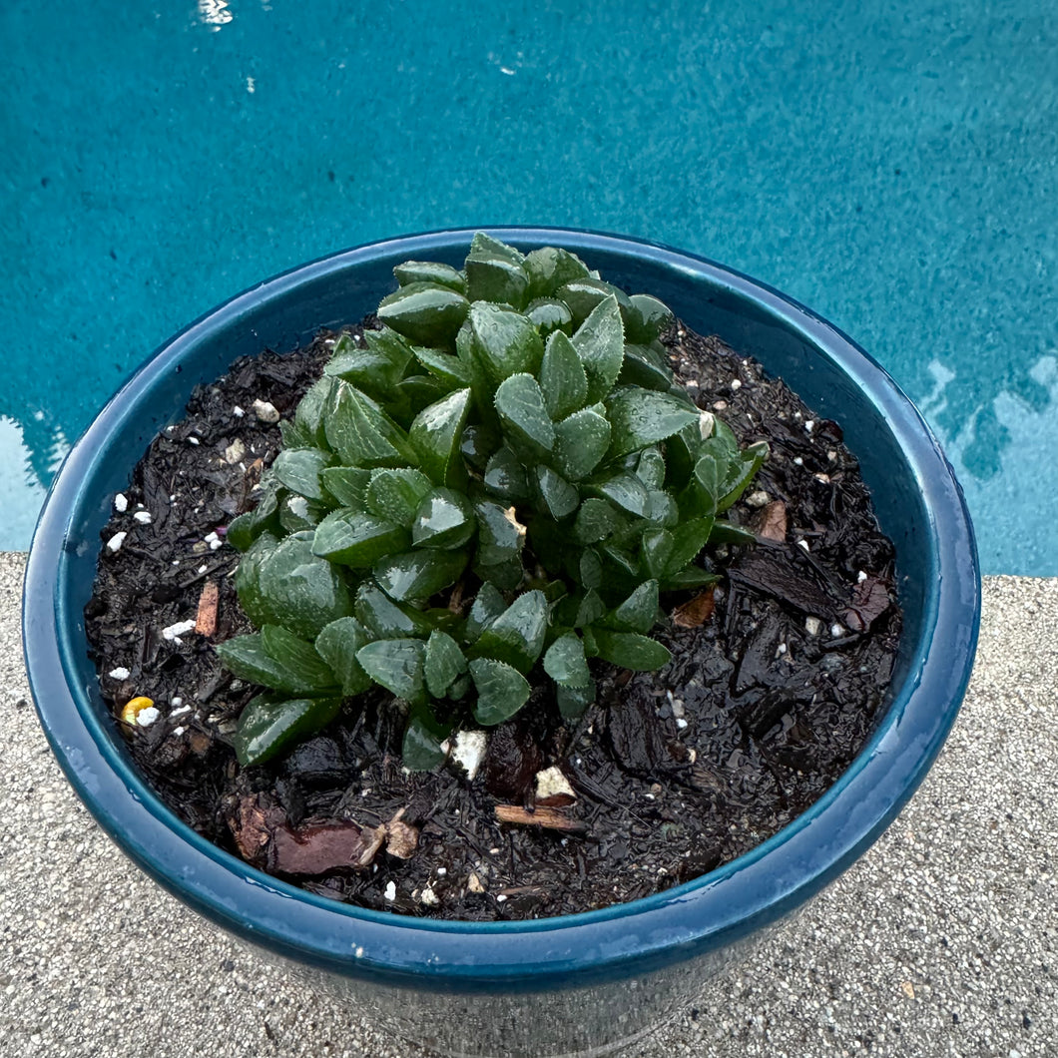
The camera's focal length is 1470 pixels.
Straight-line distance, the rosette of leaves at (476, 505) to the pointed leaf at (279, 725): 69 mm.
Measured from the camera, the point at (907, 454) is 373 mm away.
From the camera, the brown wood piece at (540, 817) is more distant than the glazed pot rim at (534, 938) by 49 mm.
The pointed leaf at (279, 725) lies at roughly 344 mm from the camera.
The green succulent leaf at (294, 588) sits 336 mm from the camera.
The point at (410, 521) has a depth from the camera of 326 mm.
Of the two, the rosette of leaves at (476, 505) and the point at (171, 437), the one nearest the camera is the rosette of leaves at (476, 505).
The estimated distance from the brown wood piece at (540, 817) to the green succulent leaf at (294, 588) is 80 mm.
